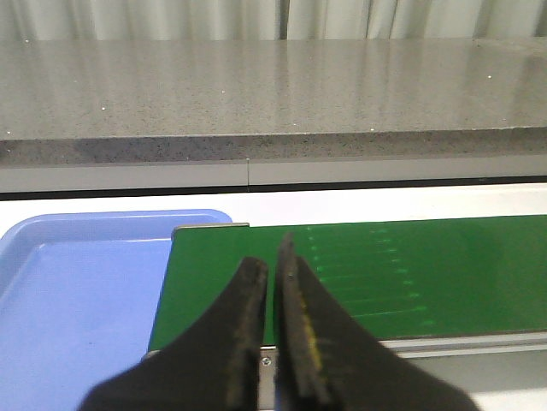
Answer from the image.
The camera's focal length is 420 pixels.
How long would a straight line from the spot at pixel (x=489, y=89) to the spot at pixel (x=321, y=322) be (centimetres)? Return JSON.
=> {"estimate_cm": 76.8}
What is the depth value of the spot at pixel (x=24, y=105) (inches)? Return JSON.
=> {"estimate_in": 26.7}
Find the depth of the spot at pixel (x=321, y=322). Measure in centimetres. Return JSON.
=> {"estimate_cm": 7.8}
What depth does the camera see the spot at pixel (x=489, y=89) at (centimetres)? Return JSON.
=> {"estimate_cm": 72.8}
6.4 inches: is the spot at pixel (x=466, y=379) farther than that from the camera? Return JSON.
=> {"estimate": true}
